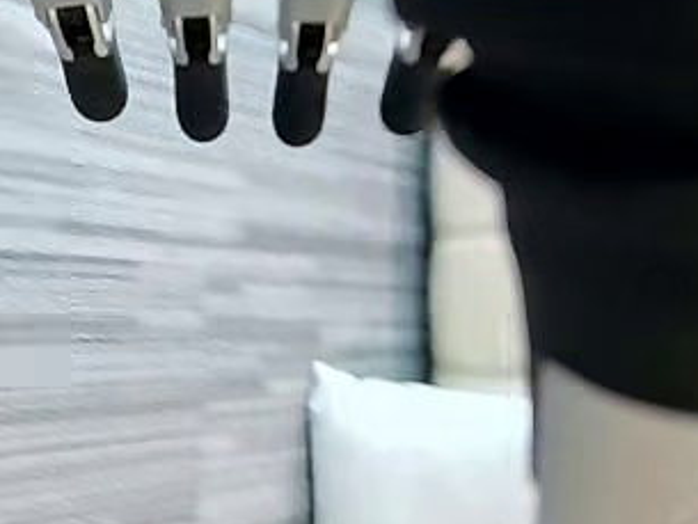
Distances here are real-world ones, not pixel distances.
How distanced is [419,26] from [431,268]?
37.80 inches

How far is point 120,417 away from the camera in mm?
677

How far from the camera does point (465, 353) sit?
3.275 ft

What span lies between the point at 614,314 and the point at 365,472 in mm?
835

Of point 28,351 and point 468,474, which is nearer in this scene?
point 28,351

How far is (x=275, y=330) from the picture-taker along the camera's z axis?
0.81 metres

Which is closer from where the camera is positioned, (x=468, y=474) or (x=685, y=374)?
(x=685, y=374)

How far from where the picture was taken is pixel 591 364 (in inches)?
2.89

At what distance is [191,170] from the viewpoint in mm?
731

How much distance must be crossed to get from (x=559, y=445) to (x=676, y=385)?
19 millimetres

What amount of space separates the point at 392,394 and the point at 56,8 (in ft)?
2.49

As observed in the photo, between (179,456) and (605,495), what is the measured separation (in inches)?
27.59

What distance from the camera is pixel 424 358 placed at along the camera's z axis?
3.350 feet

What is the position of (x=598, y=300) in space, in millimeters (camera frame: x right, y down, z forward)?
(23, 4, 69)

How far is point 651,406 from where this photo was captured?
0.231 feet

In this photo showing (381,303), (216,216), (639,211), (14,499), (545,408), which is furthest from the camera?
(381,303)

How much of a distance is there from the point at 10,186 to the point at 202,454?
0.33m

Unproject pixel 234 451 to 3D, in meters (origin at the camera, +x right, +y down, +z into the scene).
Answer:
(-0.126, 0.206, 0.776)

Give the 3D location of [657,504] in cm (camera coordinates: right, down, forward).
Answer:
(3.0, 2.4, 7.4)

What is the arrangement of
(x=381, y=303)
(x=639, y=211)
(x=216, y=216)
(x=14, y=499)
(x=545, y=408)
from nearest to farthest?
(x=639, y=211) < (x=545, y=408) < (x=14, y=499) < (x=216, y=216) < (x=381, y=303)

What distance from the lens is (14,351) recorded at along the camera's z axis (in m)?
0.61

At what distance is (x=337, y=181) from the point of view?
885 millimetres

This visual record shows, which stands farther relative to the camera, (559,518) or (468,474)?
(468,474)
